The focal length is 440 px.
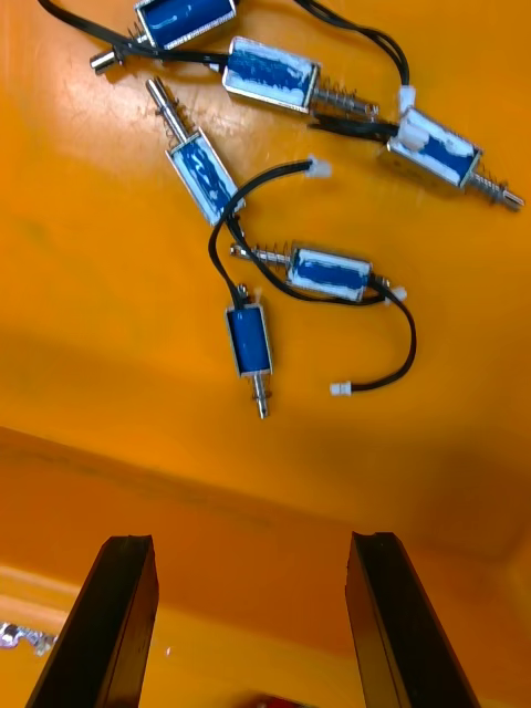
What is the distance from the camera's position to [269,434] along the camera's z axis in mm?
201

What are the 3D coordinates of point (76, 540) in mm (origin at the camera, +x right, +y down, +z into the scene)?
(-71, 79, 172)

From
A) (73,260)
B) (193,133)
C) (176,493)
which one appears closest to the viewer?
(193,133)

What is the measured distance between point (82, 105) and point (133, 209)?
0.134 ft

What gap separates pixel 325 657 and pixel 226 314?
0.434ft

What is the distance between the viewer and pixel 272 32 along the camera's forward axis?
0.148 meters

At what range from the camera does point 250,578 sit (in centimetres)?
17.6

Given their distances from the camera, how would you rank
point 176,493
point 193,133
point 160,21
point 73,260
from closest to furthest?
point 160,21, point 193,133, point 73,260, point 176,493

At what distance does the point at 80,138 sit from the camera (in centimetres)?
16.4

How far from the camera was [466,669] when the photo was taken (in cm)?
16.4

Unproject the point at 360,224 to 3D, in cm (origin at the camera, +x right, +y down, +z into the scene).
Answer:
(4.0, -4.6, 16.7)

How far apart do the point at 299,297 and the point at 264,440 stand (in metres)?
0.074

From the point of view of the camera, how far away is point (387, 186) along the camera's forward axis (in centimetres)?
16.1

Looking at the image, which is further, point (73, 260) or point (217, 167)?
point (73, 260)

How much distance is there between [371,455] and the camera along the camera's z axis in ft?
0.658

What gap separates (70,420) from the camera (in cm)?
20.8

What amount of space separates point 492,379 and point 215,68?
0.163 metres

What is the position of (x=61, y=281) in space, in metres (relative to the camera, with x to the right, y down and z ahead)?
(-0.083, -0.026, 0.185)

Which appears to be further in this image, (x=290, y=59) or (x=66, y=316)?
(x=66, y=316)

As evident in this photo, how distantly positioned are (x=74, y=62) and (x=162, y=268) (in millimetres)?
79

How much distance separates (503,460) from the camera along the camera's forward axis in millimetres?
196

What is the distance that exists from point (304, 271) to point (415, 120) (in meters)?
0.061
